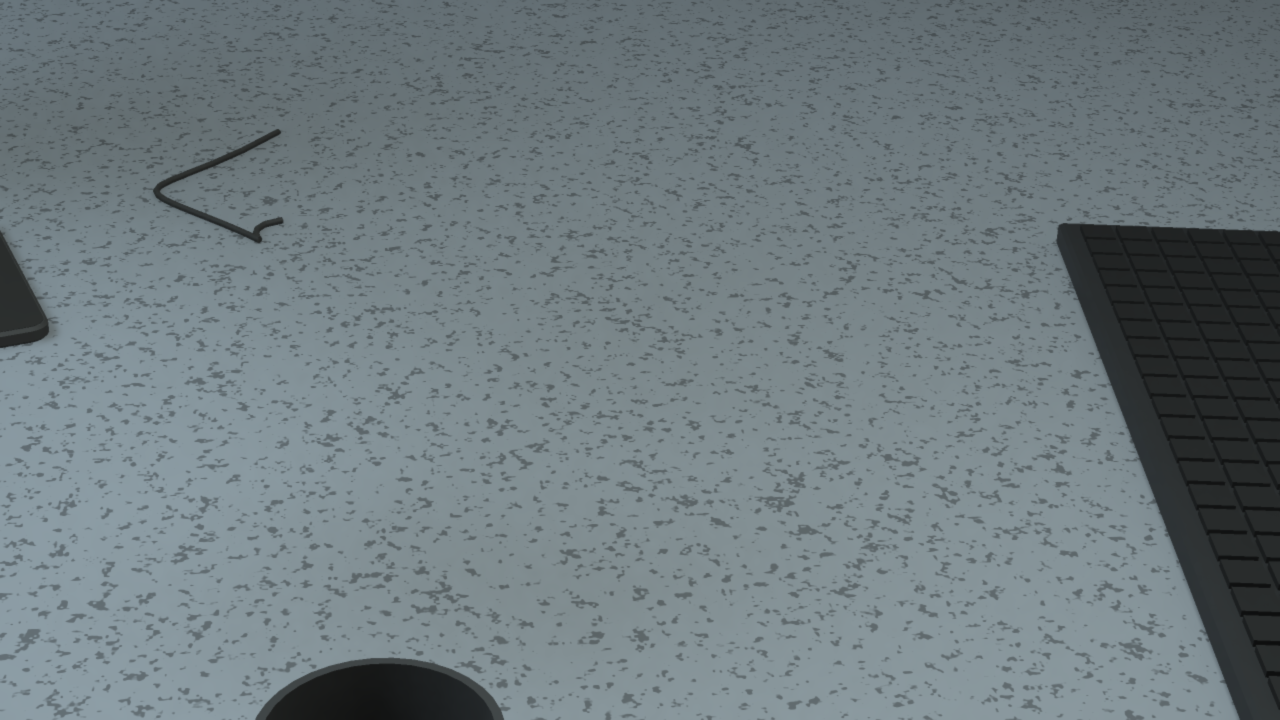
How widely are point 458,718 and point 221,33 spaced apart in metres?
0.84

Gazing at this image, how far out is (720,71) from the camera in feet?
4.38

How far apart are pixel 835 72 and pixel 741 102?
88 mm

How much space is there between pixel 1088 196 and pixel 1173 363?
0.756ft

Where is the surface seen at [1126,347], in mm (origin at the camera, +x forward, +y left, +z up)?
(973, -231, 6)

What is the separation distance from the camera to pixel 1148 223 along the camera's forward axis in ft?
3.74

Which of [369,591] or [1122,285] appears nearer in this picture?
[369,591]

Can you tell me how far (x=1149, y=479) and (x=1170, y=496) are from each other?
1.23 inches

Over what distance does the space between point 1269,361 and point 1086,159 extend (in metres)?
0.29

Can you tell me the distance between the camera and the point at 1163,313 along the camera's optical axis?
1000mm

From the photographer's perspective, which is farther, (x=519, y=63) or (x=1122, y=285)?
(x=519, y=63)

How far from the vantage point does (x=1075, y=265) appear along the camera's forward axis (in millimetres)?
1057

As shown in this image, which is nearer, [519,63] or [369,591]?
[369,591]

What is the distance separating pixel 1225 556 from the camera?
2.657ft

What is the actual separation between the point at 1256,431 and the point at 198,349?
486mm

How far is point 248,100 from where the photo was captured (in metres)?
1.26

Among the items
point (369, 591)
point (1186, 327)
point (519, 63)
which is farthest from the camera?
point (519, 63)

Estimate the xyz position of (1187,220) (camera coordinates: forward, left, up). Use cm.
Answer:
(114.4, -30.5, 7.8)

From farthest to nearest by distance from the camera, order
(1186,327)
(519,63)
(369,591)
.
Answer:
(519,63) → (1186,327) → (369,591)

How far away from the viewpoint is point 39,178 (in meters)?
1.14

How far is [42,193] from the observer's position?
3.693ft

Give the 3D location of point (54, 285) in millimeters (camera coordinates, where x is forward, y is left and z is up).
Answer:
(1026, 293, 37)

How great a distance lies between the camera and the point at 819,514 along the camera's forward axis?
2.818 ft
